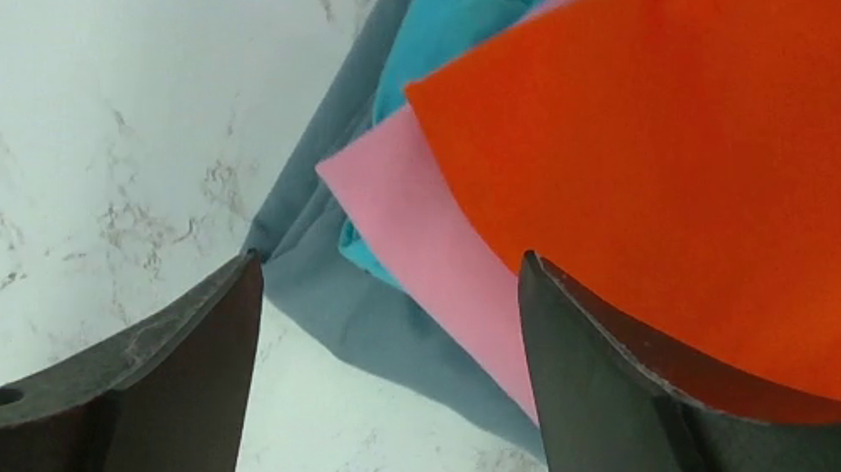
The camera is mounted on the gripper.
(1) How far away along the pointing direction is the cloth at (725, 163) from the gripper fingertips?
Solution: 0.081 m.
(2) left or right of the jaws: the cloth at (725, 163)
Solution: Should be right.
